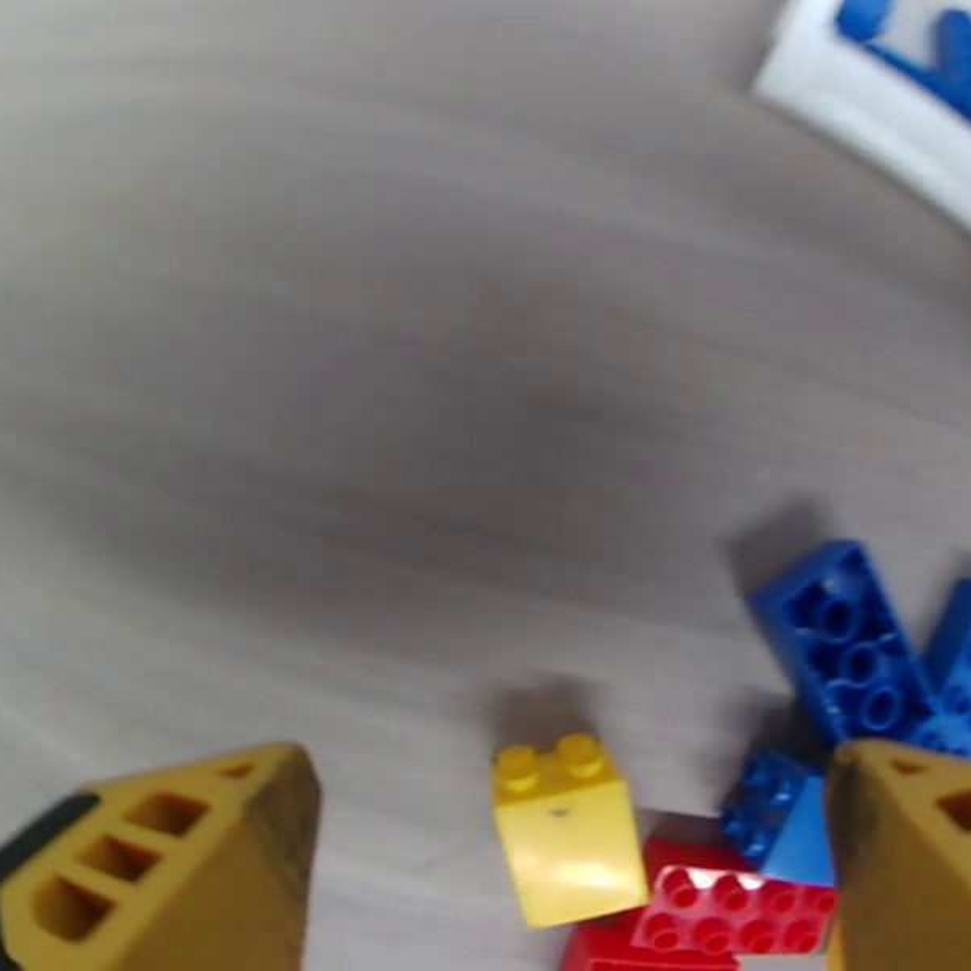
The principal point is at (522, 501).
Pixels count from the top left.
Q1. Tell me where the loose blue bricks is, measured from the fingertips: x, y, z in mm, camera axes x right, y down, z forward.
A1. [72, -2, 70]

